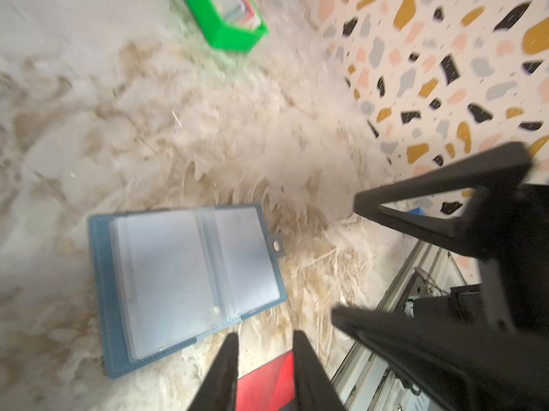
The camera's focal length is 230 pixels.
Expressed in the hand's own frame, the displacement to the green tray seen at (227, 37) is 5.1 centimeters to the left, 14.5 centimeters up and 30.9 centimeters forward.
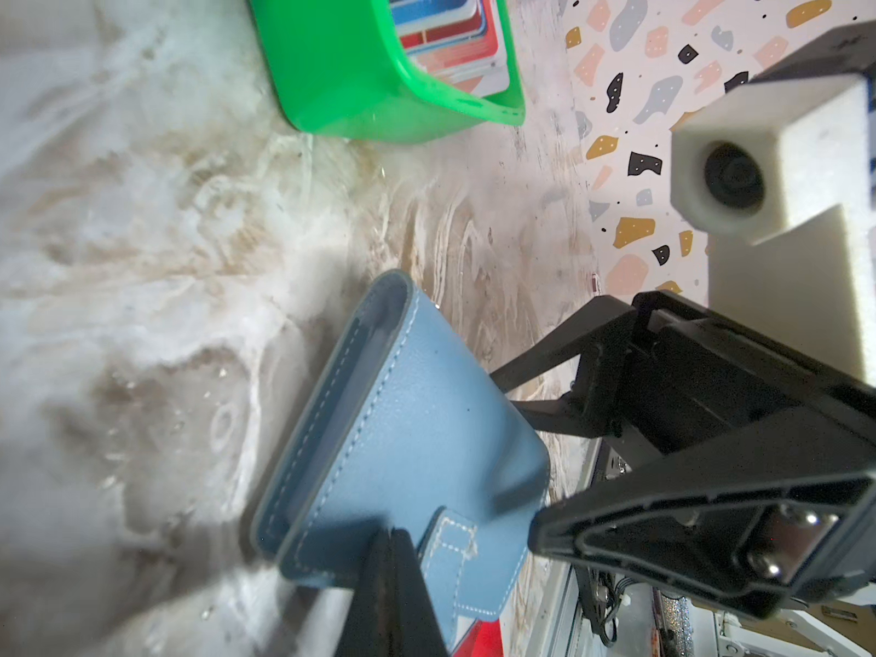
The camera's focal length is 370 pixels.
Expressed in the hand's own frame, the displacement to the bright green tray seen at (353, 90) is 0.8 centimeters to the left, 9.7 centimeters up and 3.2 centimeters forward.
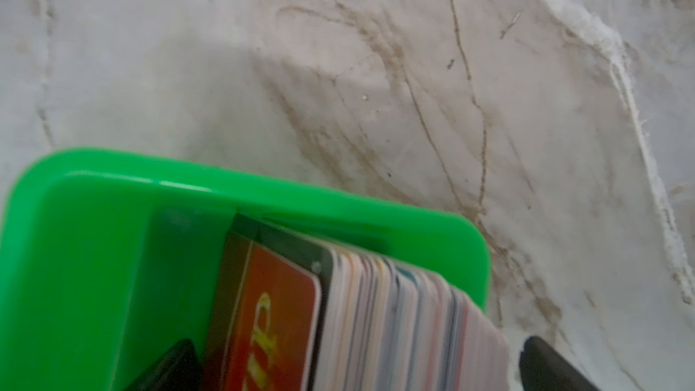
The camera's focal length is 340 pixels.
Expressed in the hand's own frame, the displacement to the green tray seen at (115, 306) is 6.9 centimeters to the left, 1.3 centimeters up and 0.5 centimeters forward.
